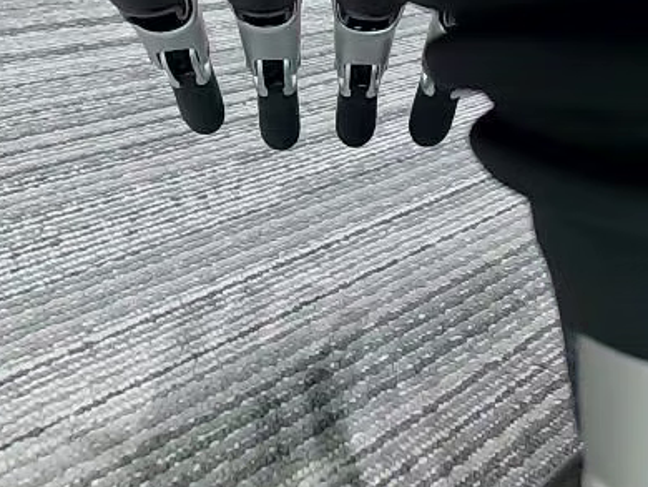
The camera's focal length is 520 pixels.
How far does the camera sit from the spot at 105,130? 310 mm.
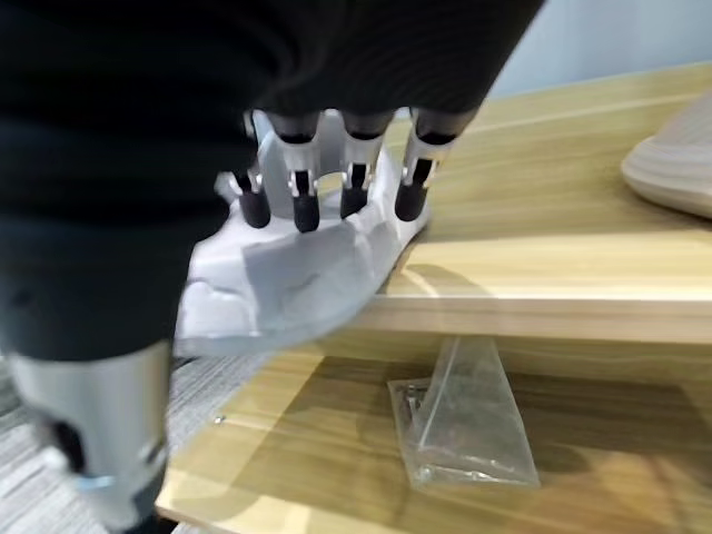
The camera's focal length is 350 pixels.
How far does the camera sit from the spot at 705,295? 101 mm.
